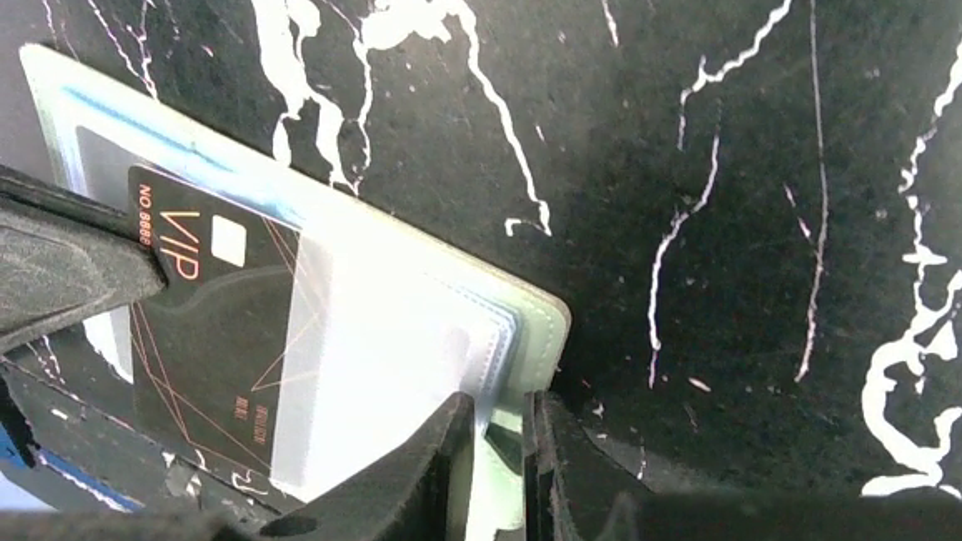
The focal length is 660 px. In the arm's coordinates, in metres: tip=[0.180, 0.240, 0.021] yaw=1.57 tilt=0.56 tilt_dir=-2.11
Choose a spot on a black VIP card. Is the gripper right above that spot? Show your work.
Black VIP card: at (208, 335)
Where the gripper would land: (504, 395)
Offset right in the image ≈ -0.083 m
Offset up in the image ≈ -0.003 m
Image right, in the arm's axes = (cos(yaw), sin(yaw)) = (cos(1.57), sin(1.57)) = (0.001, 1.000)
Image up, in the arm's axes = (-sin(yaw), cos(yaw)) = (-1.000, 0.001)
Move = offset right · image right + offset up · image up = -0.083 · (0.001, 1.000) + (-0.003) · (-1.000, 0.001) = (0.003, -0.083) m
Target = tip + move = (0.180, 0.240) + (0.003, -0.083) = (0.183, 0.157) m
Distance to move = √(0.003² + (-0.083)²) = 0.083 m
Lined up (within 0.02 m)? 0.083 ≥ 0.02, so no
